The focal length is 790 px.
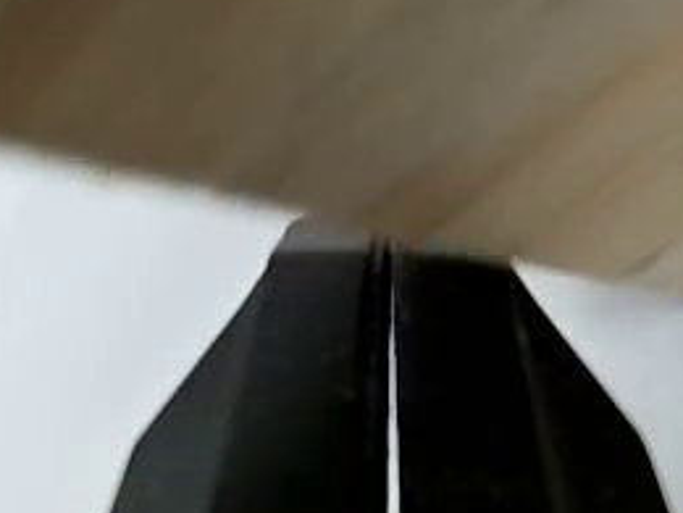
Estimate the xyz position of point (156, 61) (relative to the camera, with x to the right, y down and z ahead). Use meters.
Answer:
(-0.011, -0.012, 0.049)

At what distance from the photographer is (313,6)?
1.90 inches

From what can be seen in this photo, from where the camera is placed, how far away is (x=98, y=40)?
1.82 inches

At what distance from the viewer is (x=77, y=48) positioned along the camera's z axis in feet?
0.152

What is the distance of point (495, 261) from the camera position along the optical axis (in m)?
0.077

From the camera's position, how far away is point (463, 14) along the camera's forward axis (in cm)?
5.2

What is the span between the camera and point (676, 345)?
0.106 metres

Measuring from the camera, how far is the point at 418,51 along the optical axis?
5.4cm

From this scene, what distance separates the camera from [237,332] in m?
0.073

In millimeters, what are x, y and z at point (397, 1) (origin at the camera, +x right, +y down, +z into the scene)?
(4, -16, 50)

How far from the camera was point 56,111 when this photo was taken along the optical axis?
0.050m
